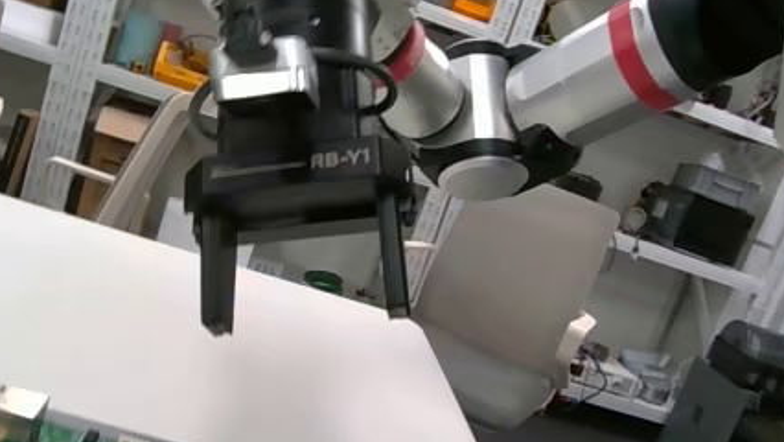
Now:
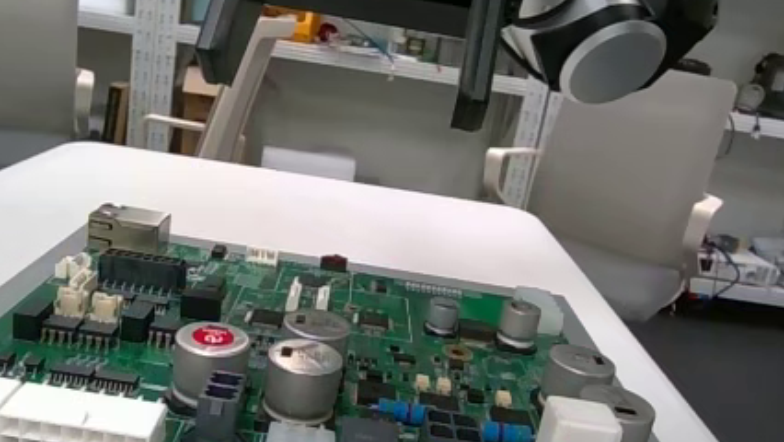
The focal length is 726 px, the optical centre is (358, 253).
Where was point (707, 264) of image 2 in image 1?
[578, 369]
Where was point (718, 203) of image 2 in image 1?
[592, 323]
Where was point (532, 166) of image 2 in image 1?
[428, 259]
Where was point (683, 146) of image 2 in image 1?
[567, 264]
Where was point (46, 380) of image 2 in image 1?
out of view
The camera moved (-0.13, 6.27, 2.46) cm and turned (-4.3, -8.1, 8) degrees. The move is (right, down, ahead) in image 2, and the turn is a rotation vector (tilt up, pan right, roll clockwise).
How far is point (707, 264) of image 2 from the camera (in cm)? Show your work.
In image 1: (578, 369)
Lens distortion: small
Without the rotation = (578, 369) rotated by (4.3, 8.1, -8) degrees = (705, 278)
Shift in y = 278 − 264 = 14 px
Pixels from centre = 278 − 253 = 25 px
Depth = (focal length × move down − pixels from centre × move ahead) / shift = (726 × 6.27 − 25 × 2.46) / 14 = (4552.02 − 61.5) / 14 = 4490.52 / 14 = 320.8 cm
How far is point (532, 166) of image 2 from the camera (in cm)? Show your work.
In image 1: (428, 259)
Lens distortion: small
Without the rotation = (428, 259) rotated by (4.3, 8.1, -8) degrees = (530, 187)
Shift in y = 187 − 166 = 21 px
Pixels from centre = 187 − 253 = -66 px
Depth = (focal length × move down − pixels from centre × move ahead) / shift = (726 × 6.27 − (-66) × 2.46) / 21 = (4552.02 − (-162.36)) / 21 = 4714.38 / 21 = 224.5 cm
